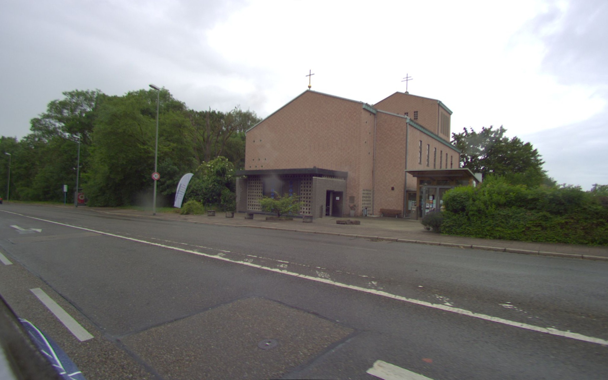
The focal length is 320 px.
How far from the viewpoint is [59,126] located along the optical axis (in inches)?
2495

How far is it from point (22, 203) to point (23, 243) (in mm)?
74656

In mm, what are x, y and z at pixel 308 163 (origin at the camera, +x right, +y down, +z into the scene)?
(946, -2451, 31125)

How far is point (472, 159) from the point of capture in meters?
54.9

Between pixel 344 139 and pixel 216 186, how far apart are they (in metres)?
13.1

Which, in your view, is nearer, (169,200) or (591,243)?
(591,243)

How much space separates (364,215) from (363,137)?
6772mm

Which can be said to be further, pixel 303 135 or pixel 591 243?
pixel 303 135

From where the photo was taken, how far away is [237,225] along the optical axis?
18.1 meters

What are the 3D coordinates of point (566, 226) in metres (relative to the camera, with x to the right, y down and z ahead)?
(9.26, 1.27, 10.95)

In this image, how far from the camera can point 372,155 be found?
1164 inches

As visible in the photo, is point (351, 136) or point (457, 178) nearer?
point (457, 178)

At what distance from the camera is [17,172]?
67.4 m

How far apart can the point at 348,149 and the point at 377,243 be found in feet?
60.7

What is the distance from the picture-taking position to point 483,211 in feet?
41.6

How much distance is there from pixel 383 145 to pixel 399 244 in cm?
1967

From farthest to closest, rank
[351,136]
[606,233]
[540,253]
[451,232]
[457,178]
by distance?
[351,136] > [457,178] > [451,232] > [606,233] > [540,253]

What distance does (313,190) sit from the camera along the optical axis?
24.8 metres

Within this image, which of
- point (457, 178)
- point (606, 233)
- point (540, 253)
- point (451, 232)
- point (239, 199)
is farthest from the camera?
point (239, 199)

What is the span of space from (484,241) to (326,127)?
2052 centimetres

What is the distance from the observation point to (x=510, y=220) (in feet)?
39.3

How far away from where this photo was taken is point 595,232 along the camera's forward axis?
10.5 meters

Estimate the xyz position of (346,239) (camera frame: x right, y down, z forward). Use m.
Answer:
(1.77, 1.84, 11.81)
